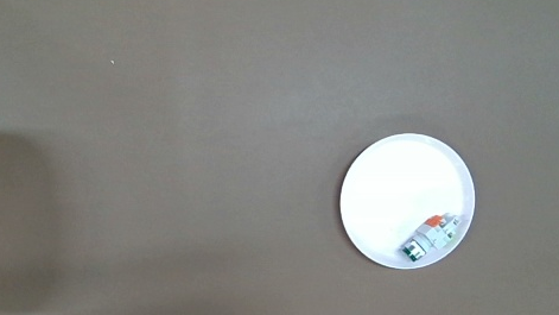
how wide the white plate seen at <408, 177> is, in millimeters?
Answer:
183
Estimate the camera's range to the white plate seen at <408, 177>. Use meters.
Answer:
0.632
